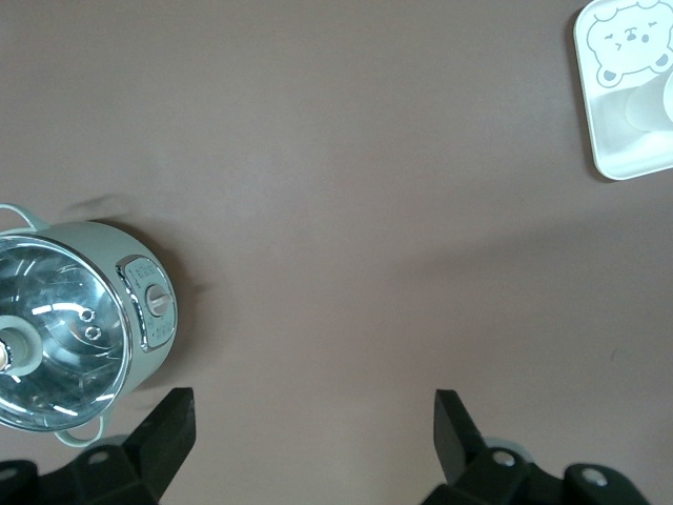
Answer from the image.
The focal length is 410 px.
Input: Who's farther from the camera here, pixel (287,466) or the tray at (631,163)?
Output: pixel (287,466)
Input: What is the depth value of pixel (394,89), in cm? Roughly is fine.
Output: 53cm
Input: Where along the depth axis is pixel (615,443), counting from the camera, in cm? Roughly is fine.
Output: 59cm
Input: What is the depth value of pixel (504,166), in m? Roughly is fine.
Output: 0.54m
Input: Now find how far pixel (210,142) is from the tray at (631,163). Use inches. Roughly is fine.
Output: 22in
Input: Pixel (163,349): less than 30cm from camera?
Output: nope
